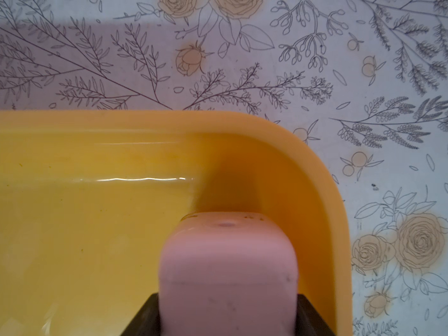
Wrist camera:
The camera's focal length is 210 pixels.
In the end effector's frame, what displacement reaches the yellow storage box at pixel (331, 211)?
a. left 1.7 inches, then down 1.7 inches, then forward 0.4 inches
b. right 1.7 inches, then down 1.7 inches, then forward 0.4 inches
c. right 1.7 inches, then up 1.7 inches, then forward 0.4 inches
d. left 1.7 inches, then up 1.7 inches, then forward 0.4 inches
c.

